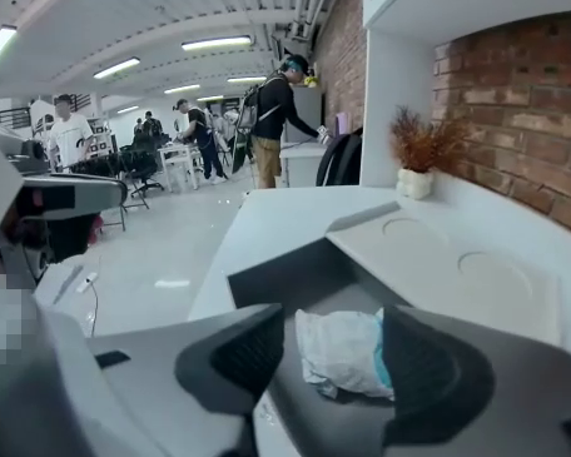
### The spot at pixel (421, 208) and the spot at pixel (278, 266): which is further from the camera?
spot at pixel (421, 208)

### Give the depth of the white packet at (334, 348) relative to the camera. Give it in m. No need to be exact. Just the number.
0.13

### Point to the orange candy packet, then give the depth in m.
can't see any orange candy packet

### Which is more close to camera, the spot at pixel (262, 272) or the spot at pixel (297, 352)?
spot at pixel (297, 352)

